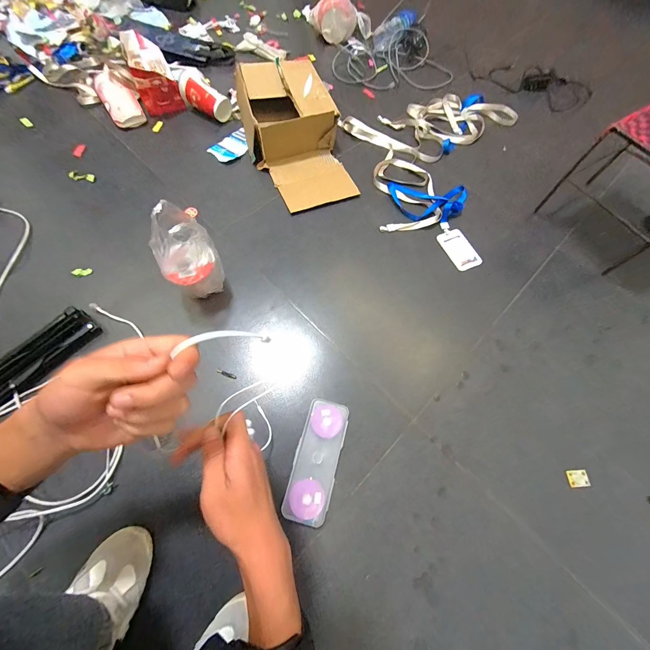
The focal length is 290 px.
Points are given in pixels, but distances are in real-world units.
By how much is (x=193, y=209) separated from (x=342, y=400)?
1.845 ft

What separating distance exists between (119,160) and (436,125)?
2.917ft

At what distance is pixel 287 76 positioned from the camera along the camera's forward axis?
776 millimetres

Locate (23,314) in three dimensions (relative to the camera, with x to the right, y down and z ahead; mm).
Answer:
(-594, -20, 571)

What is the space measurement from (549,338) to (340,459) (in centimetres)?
51.0

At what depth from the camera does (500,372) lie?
591 millimetres

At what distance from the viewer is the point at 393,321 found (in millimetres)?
610

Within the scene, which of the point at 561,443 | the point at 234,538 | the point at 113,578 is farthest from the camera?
the point at 561,443

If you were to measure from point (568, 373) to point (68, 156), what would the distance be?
127.8cm

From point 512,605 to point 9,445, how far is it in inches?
26.09

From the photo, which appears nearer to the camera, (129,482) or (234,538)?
(234,538)

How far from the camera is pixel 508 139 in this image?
2.782 feet

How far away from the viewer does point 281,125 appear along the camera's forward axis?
0.700 meters

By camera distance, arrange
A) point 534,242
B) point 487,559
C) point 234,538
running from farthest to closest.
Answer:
1. point 534,242
2. point 487,559
3. point 234,538

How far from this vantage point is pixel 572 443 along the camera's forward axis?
549 millimetres

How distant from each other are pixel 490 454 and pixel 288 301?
1.593 feet

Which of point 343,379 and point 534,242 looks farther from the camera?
point 534,242

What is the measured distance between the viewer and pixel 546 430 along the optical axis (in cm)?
55.4

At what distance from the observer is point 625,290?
66.5cm

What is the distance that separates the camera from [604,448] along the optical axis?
54.5cm

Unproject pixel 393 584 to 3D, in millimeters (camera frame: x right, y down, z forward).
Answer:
(107, 406, 454)

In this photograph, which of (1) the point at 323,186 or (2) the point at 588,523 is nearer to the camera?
(2) the point at 588,523

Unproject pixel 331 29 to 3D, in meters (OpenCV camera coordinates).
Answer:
(0.023, -0.994, 0.977)
